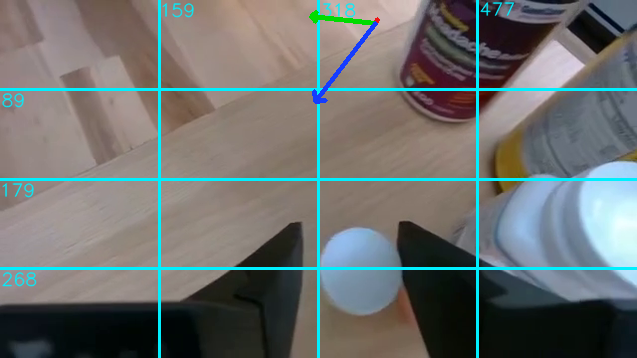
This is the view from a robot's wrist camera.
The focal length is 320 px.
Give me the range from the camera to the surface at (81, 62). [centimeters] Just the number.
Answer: 23.8
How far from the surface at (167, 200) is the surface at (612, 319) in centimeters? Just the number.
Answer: 16.8
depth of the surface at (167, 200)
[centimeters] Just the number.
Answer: 16.2
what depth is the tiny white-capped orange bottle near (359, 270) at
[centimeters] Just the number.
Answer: 9.7
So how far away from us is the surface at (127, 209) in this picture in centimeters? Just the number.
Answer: 15.8
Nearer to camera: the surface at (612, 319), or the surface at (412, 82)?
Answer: surface at (612, 319)
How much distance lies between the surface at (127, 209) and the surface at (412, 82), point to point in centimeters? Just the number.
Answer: 16.4
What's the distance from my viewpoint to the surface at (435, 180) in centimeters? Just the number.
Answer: 17.5
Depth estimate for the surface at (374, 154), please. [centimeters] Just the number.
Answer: 17.9
